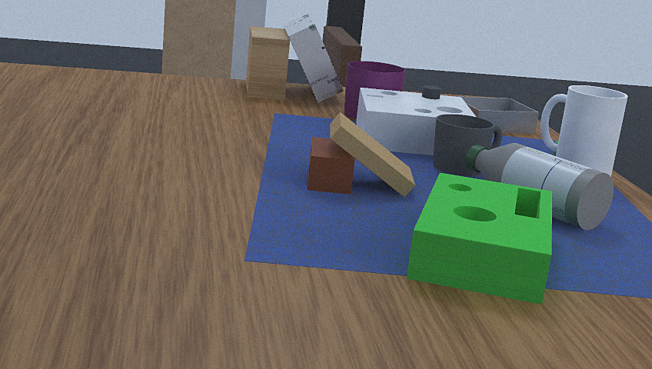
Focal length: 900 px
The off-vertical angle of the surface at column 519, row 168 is 28 degrees.
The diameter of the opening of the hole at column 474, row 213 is 3.9 centimetres.
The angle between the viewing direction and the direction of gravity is 72 degrees.
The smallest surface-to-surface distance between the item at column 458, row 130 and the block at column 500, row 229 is 15.3 centimetres.
